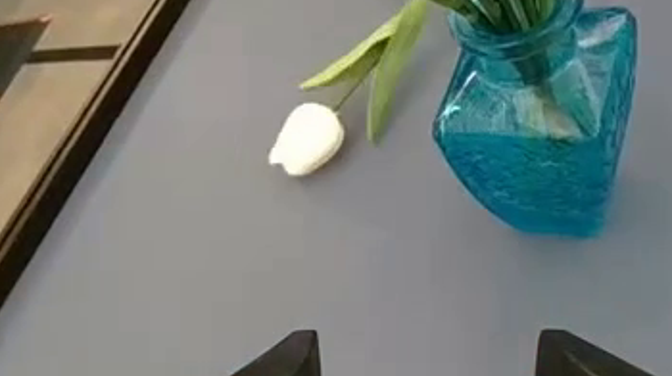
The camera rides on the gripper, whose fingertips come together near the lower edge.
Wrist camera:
Along the approach vector, what's the offset from the TCP to the vase at (x=532, y=116)?
Around 0.129 metres to go.
Given the gripper's current pointing direction, how far ahead of the fingertips is the white tulip at (x=312, y=133)?
0.293 metres more.
Is the vase at (x=532, y=116) further left than the gripper is? Write 1 for yes and 0 for no.
0
